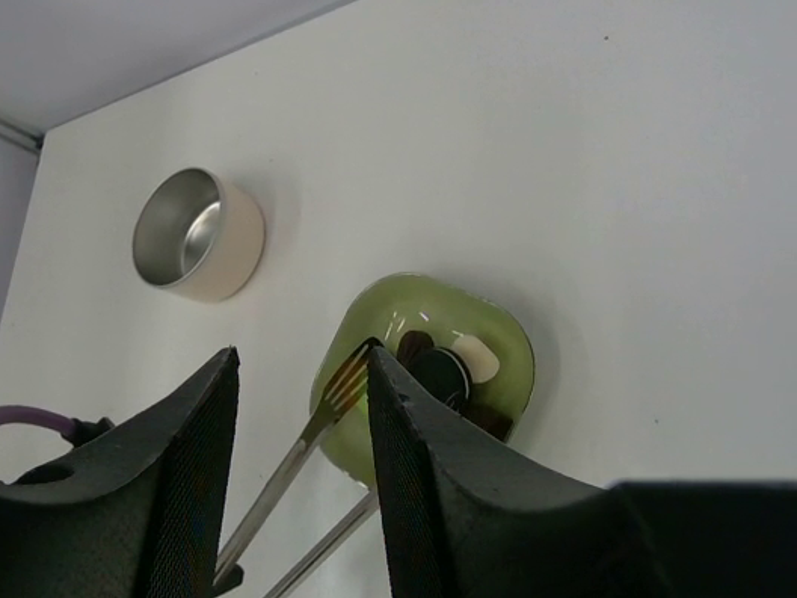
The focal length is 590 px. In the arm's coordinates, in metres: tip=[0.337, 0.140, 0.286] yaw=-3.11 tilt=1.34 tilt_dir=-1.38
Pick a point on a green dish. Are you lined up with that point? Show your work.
Green dish: at (402, 302)
Where the gripper would land if lowered straight down: (559, 462)
Offset right in the picture ≈ -0.084 m
Offset up in the picture ≈ 0.113 m
Picture right, in the arm's axes = (cos(yaw), sin(yaw)) = (cos(-3.11), sin(-3.11)) = (-1.000, -0.032)
Picture up, in the arm's axes = (-sin(yaw), cos(yaw)) = (0.032, -1.000)
Move = offset right × picture right + offset up × picture up = -0.084 × (-1.000, -0.032) + 0.113 × (0.032, -1.000) = (0.088, -0.110) m
New position = tip + move = (0.337, 0.140) + (0.088, -0.110) = (0.425, 0.030) m
Distance to move = √(0.088² + (-0.110)²) = 0.141 m
Lined up (within 0.02 m)? 0.141 ≥ 0.02, so no
